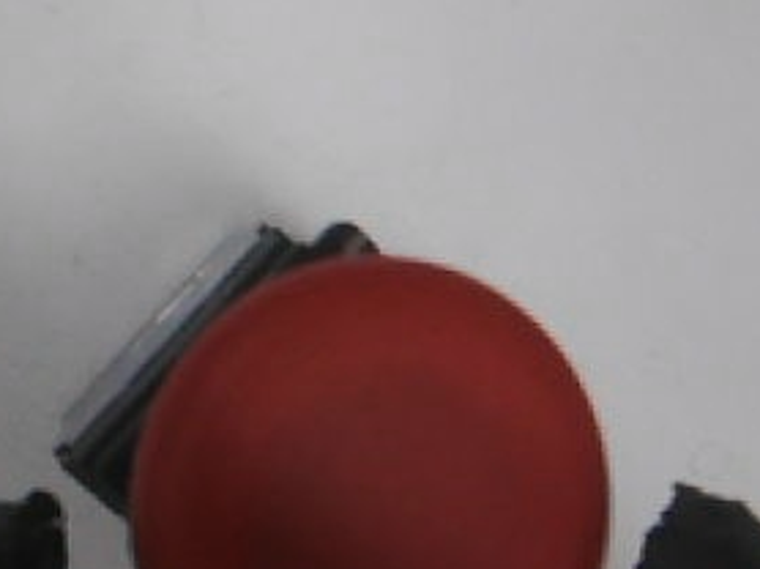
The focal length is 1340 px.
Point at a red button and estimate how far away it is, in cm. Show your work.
Position in the image: (367, 512)
Endpoints: (132, 507), (605, 507)
Size in pixels = 605 - 132 = 473 px
Actual size ≈ 3.8 cm
Depth = focal length × actual size / size in pixels = 1340 × 3.8 / 473 = 10.8 cm
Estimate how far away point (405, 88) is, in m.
0.183
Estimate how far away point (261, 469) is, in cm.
10.1
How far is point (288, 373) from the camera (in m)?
0.102
